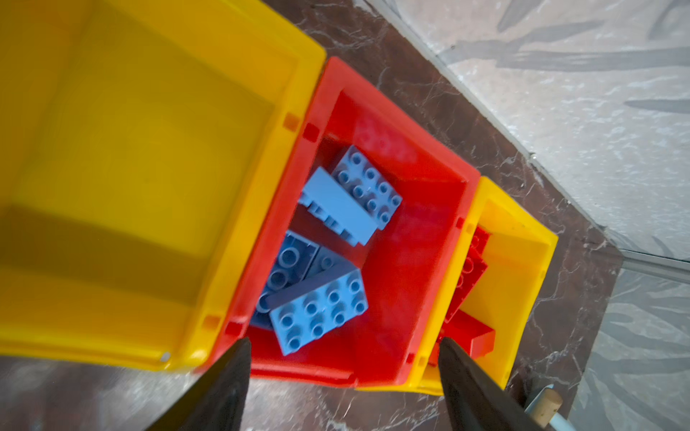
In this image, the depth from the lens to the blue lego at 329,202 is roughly 6.7 inches.
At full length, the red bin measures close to 6.9 inches.
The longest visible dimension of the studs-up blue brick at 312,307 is 2.5 inches.
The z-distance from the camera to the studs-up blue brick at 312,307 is 6.3 inches.
